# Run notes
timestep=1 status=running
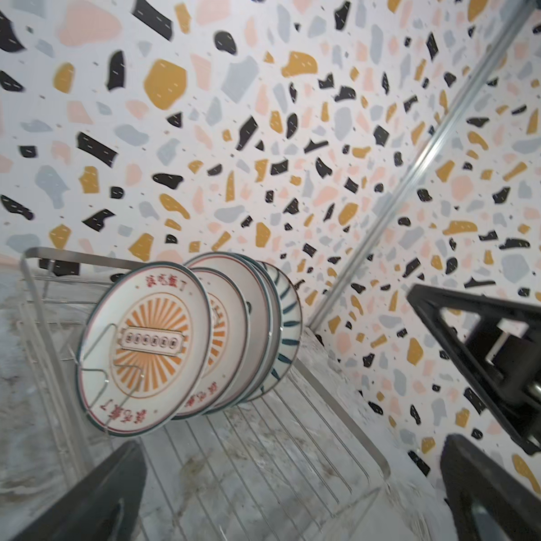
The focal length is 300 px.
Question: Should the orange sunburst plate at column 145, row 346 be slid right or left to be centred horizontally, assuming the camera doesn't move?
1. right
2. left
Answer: 1

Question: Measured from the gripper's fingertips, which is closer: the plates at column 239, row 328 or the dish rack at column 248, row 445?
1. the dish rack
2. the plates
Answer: 2

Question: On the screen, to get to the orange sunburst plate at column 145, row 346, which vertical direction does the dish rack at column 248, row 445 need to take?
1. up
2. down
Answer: 1

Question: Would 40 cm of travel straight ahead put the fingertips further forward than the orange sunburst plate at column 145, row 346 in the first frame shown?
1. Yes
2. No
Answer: 1

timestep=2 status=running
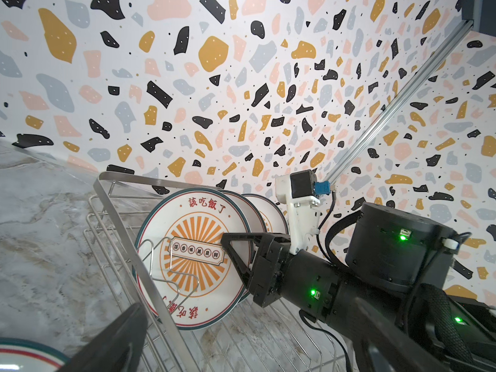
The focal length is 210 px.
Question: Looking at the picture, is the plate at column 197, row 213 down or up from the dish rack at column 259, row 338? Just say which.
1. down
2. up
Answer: 2

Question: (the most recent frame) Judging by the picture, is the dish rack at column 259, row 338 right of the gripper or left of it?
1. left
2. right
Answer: 2

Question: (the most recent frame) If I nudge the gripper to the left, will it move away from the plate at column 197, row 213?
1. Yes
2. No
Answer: 2

